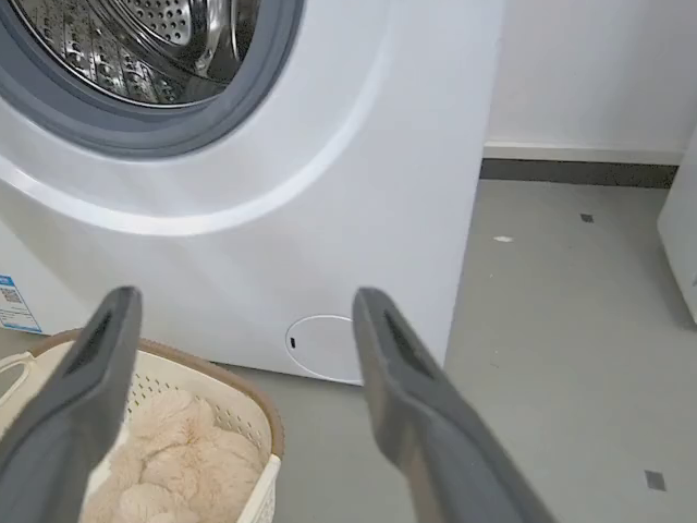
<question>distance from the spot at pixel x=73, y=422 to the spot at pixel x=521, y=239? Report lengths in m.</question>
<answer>around 0.88 m</answer>
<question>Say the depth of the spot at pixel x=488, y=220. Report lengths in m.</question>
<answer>around 0.93 m</answer>
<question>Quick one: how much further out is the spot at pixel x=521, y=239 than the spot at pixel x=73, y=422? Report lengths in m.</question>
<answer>around 0.82 m</answer>
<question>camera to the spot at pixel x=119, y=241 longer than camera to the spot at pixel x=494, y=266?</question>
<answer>no</answer>
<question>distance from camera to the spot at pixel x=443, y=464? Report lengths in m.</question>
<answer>around 0.08 m</answer>
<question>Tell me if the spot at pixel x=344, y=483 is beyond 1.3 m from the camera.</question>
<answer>no</answer>
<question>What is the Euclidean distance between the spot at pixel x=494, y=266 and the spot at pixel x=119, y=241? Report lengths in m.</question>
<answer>around 0.55 m</answer>
